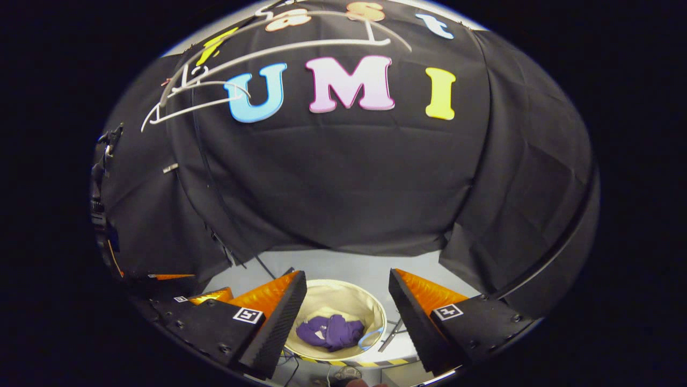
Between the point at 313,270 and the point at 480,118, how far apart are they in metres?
1.407

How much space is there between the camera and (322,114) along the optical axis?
1.940ft

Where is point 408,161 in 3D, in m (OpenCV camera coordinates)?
(0.280, -0.183, 0.711)

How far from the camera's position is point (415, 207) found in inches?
34.91

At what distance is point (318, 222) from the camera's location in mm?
949

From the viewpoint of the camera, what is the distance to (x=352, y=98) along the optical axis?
1.789 feet

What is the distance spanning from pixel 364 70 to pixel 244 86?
0.513 meters

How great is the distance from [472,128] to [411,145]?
34.8cm

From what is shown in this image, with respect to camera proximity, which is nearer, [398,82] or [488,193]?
[398,82]

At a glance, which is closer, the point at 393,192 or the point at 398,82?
the point at 398,82

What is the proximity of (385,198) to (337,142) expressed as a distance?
38.5 centimetres

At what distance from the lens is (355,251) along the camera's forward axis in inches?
44.29

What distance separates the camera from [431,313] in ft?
0.215

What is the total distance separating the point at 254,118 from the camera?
1.938 feet

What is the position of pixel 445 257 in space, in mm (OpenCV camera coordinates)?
(738, 501, 1048)

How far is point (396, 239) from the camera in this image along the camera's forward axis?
107.9 centimetres

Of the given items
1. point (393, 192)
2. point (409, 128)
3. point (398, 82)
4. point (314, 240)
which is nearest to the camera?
point (398, 82)

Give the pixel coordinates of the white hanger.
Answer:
(205, 107)
